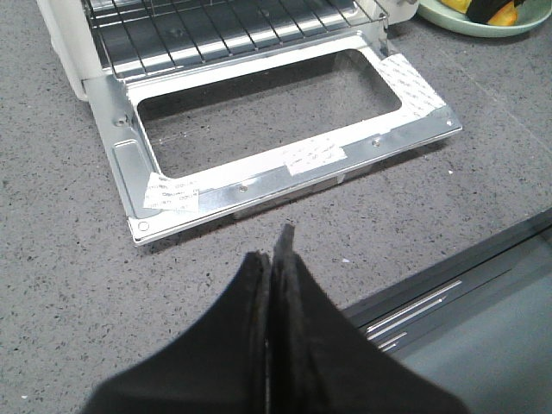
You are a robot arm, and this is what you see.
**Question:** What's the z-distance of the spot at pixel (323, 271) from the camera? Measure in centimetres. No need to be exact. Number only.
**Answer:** 32

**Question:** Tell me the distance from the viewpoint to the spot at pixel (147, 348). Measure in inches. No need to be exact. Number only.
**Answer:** 11

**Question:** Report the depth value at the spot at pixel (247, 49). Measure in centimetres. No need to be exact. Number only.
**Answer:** 40

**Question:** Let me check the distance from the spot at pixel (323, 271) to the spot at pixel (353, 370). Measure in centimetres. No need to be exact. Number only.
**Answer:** 26

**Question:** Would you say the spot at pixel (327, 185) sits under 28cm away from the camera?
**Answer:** no

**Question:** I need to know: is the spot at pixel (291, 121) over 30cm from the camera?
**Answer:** yes

